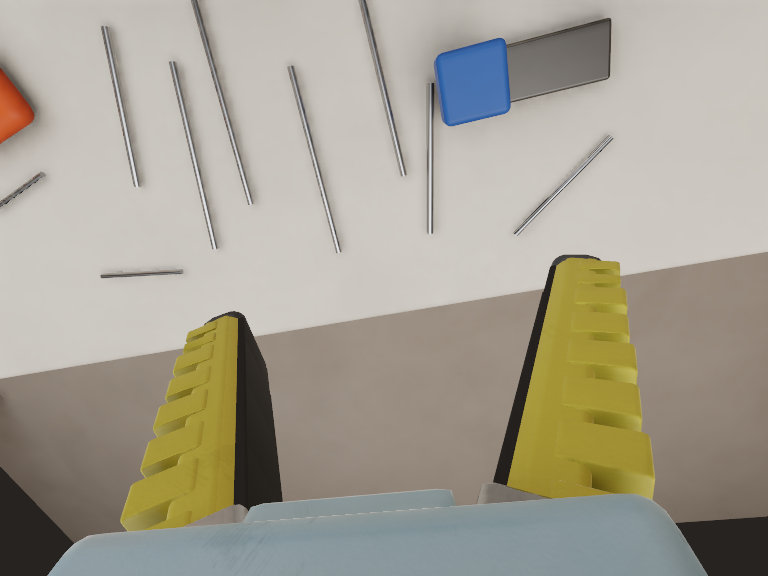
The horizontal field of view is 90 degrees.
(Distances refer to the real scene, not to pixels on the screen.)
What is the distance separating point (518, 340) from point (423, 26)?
1.168 m

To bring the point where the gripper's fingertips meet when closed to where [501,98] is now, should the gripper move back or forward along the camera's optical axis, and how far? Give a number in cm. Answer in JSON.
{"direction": "forward", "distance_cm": 14.1}

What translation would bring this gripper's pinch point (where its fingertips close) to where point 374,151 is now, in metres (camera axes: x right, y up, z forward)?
(-0.013, 0.145, 0.234)

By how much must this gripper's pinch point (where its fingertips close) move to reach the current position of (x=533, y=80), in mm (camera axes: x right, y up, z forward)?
(123, 188, 186)

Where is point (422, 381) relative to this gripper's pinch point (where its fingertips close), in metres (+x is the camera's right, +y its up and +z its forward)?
(0.141, -0.341, 1.299)

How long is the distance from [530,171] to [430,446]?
1444mm

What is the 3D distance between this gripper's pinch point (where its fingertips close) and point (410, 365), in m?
1.302

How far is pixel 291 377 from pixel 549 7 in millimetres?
1382

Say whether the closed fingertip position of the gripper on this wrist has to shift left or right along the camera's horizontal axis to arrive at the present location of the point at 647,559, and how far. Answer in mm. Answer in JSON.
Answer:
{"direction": "right", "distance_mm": 22}

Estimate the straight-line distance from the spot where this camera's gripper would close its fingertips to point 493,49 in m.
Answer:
0.231

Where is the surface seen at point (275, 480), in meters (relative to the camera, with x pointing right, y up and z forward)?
(-0.027, -0.049, 0.096)

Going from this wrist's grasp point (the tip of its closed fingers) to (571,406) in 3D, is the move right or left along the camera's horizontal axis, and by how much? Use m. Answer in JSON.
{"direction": "right", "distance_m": 0.030}

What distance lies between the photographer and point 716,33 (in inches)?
12.40

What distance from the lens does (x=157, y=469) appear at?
8.0 centimetres

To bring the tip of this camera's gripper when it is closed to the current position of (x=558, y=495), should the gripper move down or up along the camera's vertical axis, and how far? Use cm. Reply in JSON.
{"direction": "down", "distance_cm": 1.9}

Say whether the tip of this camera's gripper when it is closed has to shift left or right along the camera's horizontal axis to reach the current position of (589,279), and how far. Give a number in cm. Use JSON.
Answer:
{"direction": "right", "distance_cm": 5.3}

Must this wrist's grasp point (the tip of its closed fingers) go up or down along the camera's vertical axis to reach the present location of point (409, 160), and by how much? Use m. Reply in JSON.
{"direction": "up", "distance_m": 0.136}

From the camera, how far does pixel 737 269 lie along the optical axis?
1.167 metres

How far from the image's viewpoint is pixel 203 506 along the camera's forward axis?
0.067m

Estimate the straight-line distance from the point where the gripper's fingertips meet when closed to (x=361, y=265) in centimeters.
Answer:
29.3
